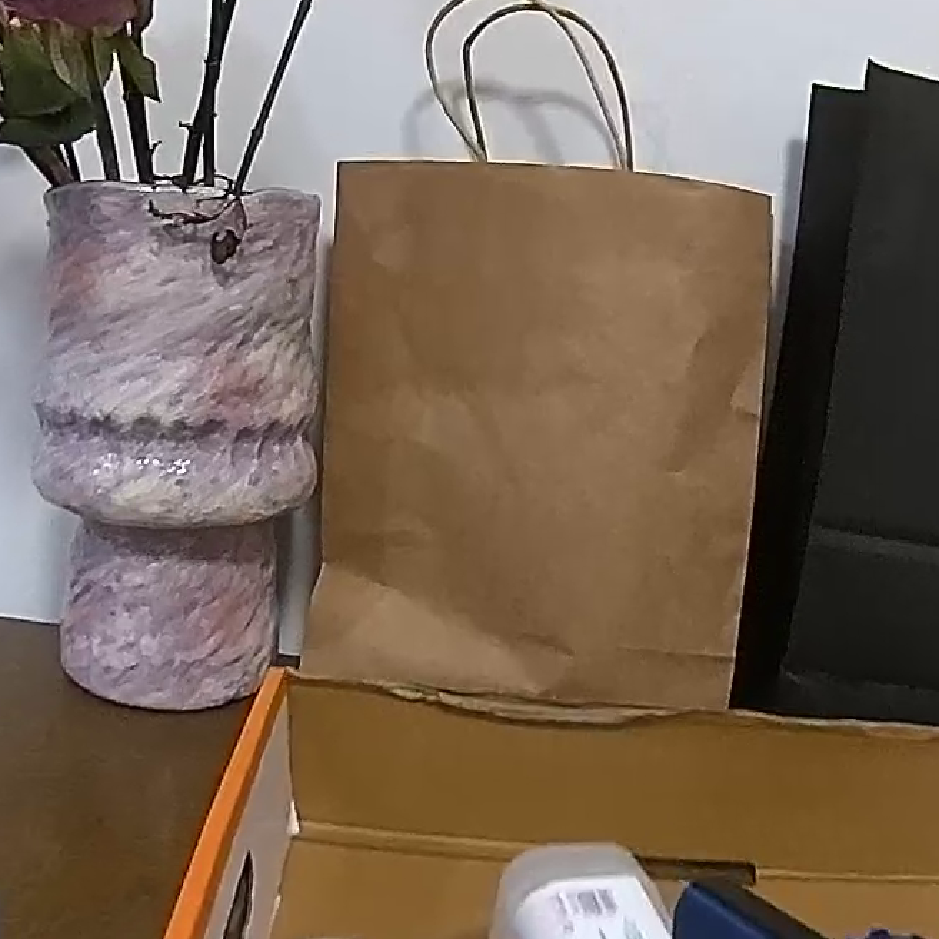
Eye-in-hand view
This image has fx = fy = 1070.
[request] Not the length, the width: how wide is the vase located at (x=179, y=369)?
[reply] Approx. 124 millimetres.
[request] Give me the range from the camera to the vase located at (x=179, y=369).
[reply] Approx. 429 millimetres.
